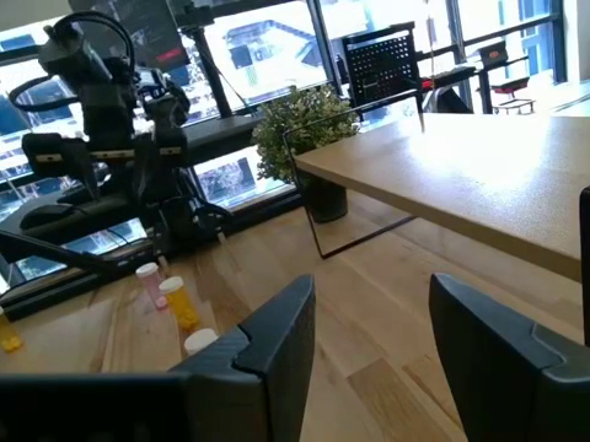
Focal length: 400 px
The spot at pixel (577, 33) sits 3305 mm from the camera.
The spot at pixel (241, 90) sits 2872 mm from the camera.
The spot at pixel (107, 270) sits 716 mm from the camera.
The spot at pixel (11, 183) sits 2593 mm from the camera.
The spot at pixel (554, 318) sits 322 mm from the camera.
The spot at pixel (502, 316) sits 73 mm from the camera.
